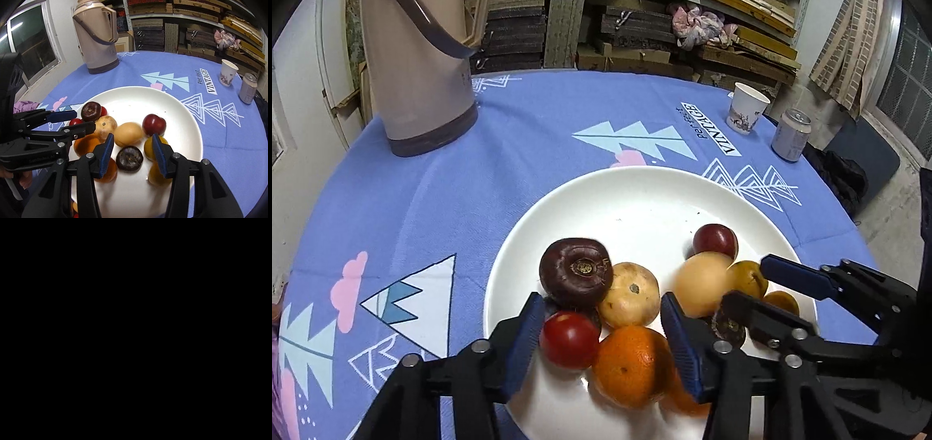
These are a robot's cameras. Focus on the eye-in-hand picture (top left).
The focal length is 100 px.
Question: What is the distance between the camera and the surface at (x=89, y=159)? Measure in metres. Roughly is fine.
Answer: It's 0.07 metres away.

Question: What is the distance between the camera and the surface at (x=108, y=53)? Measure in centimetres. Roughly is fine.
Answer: Depth: 38 centimetres.

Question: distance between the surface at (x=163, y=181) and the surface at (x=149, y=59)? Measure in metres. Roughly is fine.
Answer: It's about 0.47 metres.

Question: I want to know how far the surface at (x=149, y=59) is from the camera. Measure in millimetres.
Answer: Somewhere near 436 millimetres.

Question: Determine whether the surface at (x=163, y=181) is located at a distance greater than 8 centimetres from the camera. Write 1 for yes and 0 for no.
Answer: 1

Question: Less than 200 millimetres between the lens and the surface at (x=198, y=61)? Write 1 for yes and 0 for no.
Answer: 0

